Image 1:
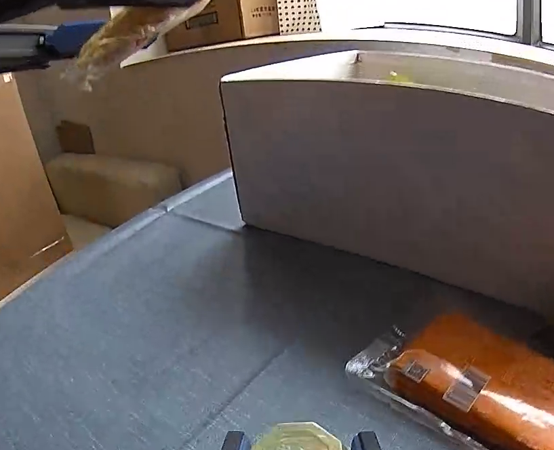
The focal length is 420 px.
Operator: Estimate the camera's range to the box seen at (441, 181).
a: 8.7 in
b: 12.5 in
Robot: a
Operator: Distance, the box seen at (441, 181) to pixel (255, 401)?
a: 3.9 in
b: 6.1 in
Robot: b
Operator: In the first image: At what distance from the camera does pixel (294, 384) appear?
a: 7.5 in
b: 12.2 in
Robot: a
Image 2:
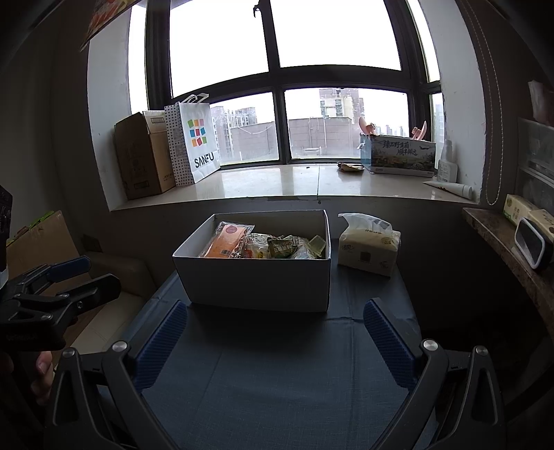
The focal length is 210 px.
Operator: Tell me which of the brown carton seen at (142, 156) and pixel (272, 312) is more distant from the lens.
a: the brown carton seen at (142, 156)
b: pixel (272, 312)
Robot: a
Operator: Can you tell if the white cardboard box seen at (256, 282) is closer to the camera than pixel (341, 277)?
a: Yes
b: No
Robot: a
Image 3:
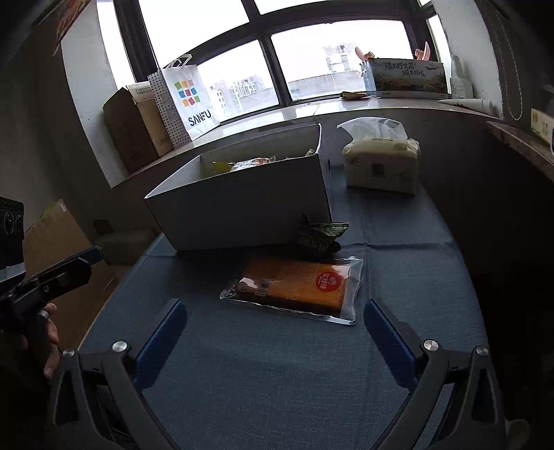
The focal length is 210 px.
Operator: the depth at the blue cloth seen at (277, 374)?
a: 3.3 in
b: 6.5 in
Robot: b
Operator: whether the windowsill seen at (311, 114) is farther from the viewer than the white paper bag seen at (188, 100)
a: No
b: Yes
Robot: a
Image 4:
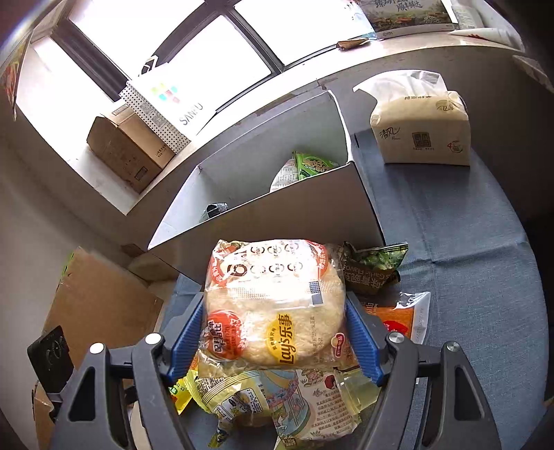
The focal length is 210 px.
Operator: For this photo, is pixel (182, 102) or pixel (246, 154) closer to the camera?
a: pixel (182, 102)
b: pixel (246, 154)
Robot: b
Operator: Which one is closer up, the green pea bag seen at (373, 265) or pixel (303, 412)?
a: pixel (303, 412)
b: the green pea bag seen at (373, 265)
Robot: a
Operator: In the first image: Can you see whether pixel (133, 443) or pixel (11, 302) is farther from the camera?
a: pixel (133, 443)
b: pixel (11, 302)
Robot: b
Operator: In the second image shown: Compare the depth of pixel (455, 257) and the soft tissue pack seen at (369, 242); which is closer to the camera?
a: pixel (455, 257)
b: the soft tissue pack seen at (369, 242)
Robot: b
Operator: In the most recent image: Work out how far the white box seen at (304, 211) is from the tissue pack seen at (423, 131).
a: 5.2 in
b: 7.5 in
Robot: b
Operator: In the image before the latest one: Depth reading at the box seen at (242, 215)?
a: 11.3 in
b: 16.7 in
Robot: a
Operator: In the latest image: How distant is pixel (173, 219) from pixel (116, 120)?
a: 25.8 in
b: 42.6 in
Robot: a
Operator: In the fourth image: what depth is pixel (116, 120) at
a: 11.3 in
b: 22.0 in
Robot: b
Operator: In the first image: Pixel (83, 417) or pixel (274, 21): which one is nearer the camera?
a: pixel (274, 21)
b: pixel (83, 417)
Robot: b
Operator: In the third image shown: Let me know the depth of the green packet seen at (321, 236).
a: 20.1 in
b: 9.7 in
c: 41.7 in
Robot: b
